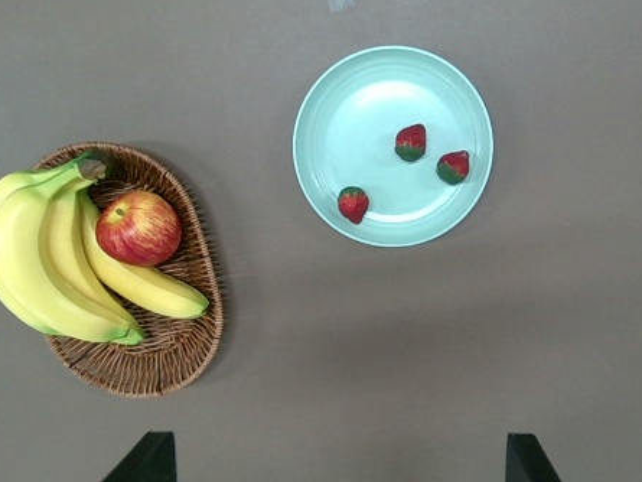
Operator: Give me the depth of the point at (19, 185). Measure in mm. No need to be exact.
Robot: Approximately 534 mm.
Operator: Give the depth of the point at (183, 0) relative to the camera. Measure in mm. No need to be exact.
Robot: Approximately 575 mm.
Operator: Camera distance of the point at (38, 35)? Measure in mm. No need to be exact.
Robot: Approximately 606 mm.
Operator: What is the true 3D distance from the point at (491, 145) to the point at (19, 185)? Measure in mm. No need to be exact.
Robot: Approximately 441 mm.
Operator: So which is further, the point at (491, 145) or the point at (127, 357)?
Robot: The point at (127, 357).
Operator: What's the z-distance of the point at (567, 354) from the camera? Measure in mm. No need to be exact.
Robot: Approximately 588 mm.
